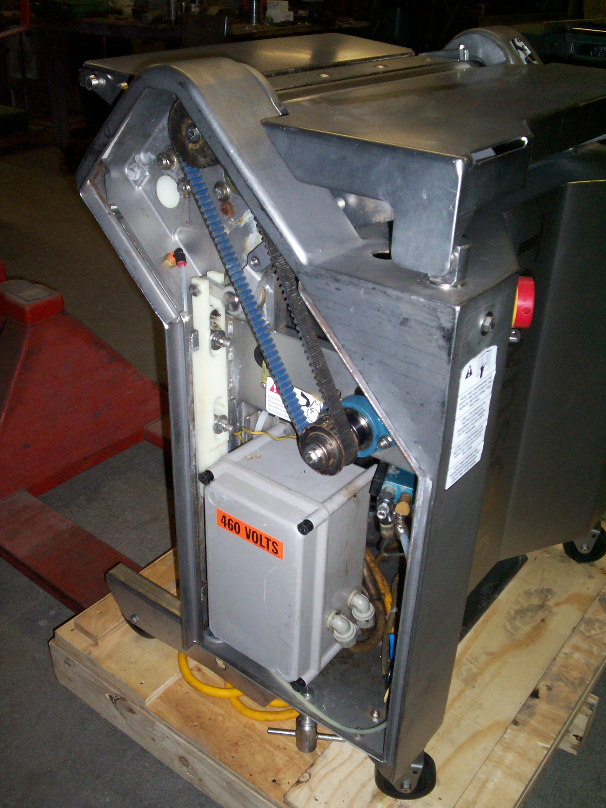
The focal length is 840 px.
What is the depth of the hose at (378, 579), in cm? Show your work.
Endpoints: (365, 546), (390, 608)
Physical span ~ 9.5 cm
Span in the image = sqrt((390 - 365)**2 + (608 - 546)**2) = 67 px
Distance = focal length * physical span / span in the image = 840 * 9.5 / 67 = 119.1 cm
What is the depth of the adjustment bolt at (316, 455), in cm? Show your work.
Endpoints: (313, 441), (313, 468)
Physical span ~ 3.2 cm
Span in the image = 468 - 441 = 27 px
Distance = focal length * physical span / span in the image = 840 * 3.2 / 27 = 99.6 cm
